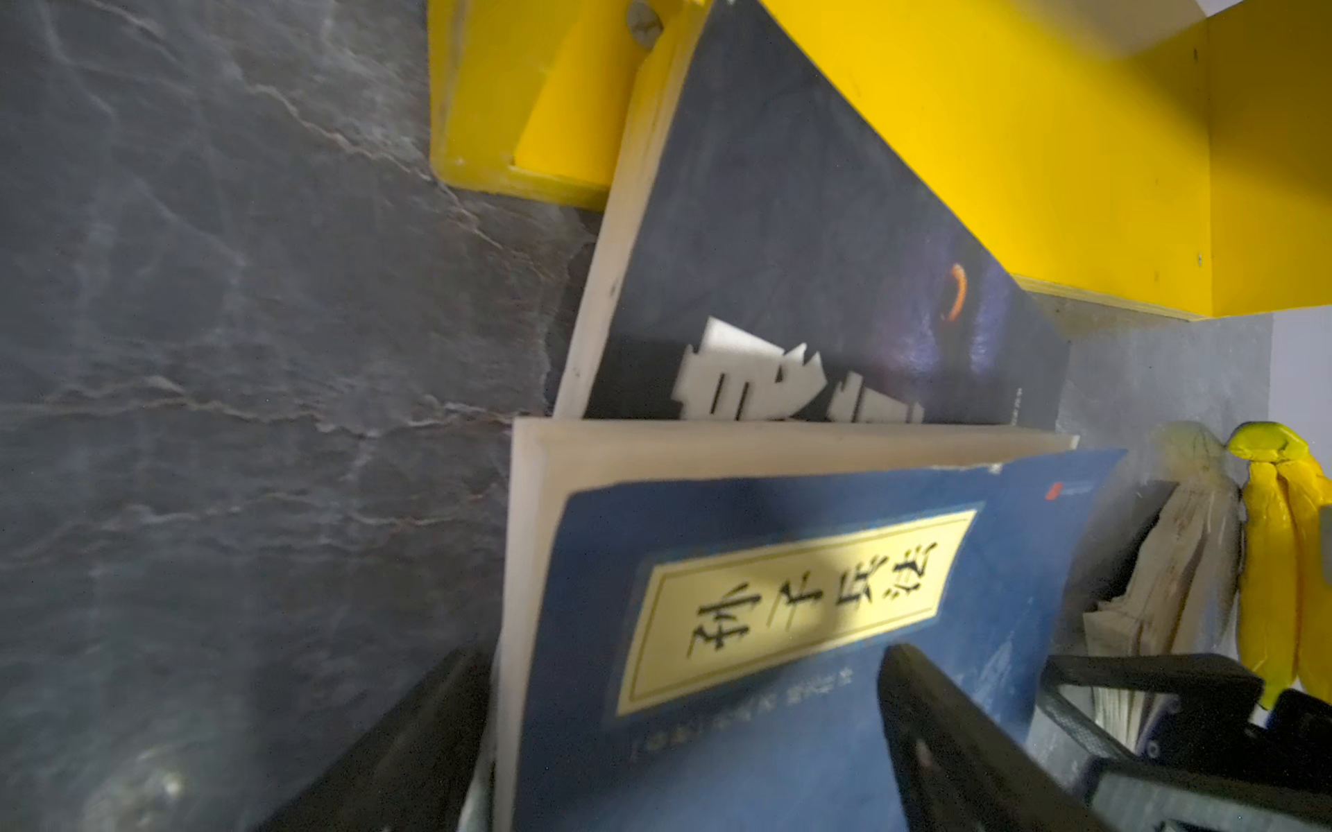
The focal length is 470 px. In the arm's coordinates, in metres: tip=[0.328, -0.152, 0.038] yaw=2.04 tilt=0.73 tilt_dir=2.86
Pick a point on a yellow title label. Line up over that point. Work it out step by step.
Yellow title label: pixel (746, 611)
Going straight down, the gripper lands at: (669, 679)
Gap right in the image ≈ 0.006 m
Gap up in the image ≈ 0.017 m
Image right, in the arm's axes = (cos(yaw), sin(yaw)) = (cos(2.04), sin(2.04)) = (-0.452, 0.892)
Image up, in the arm's axes = (-sin(yaw), cos(yaw)) = (-0.892, -0.452)
Move = gap right × image right + gap up × image up = 0.006 × (-0.452, 0.892) + 0.017 × (-0.892, -0.452) = (-0.018, -0.002) m
New position = tip + move = (0.328, -0.152) + (-0.018, -0.002) = (0.310, -0.154) m
Distance to move = √((-0.018)² + (-0.002)²) = 0.018 m
Lined up before the move (within 0.02 m)? 0.018 < 0.02, so yes
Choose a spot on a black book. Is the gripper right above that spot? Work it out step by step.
Black book: pixel (793, 287)
Going straight down, the gripper lands at: (669, 679)
Gap right in the image ≈ 0.029 m
Gap up in the image ≈ 0.077 m
Image right, in the arm's axes = (cos(yaw), sin(yaw)) = (cos(2.04), sin(2.04)) = (-0.452, 0.892)
Image up, in the arm's axes = (-sin(yaw), cos(yaw)) = (-0.892, -0.452)
Move = gap right × image right + gap up × image up = 0.029 × (-0.452, 0.892) + 0.077 × (-0.892, -0.452) = (-0.082, -0.009) m
New position = tip + move = (0.328, -0.152) + (-0.082, -0.009) = (0.246, -0.161) m
Distance to move = √((-0.082)² + (-0.009)²) = 0.082 m
Lined up (within 0.02 m)? 0.082 ≥ 0.02, so no
